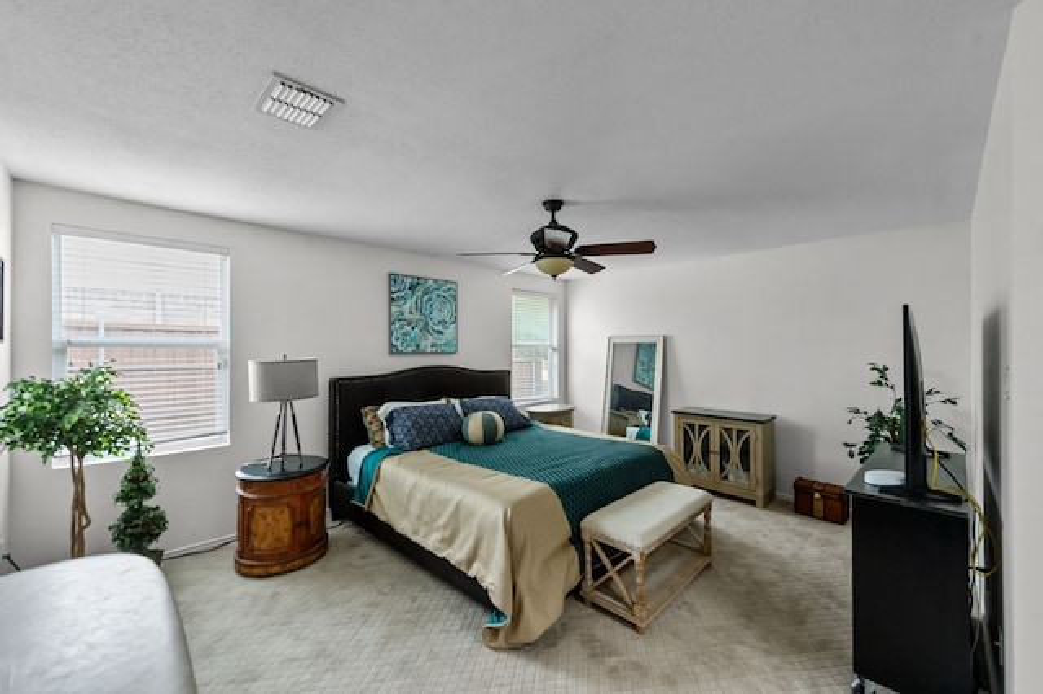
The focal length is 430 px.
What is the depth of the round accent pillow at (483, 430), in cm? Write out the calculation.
Edges: (462, 427), (504, 427)
Actual span ≈ 35.6 cm
Apparent span = 504 - 462 = 42 px
Distance from the camera = focal length · actual span / apparent span = 430 · 35.6 / 42 = 364.5 cm
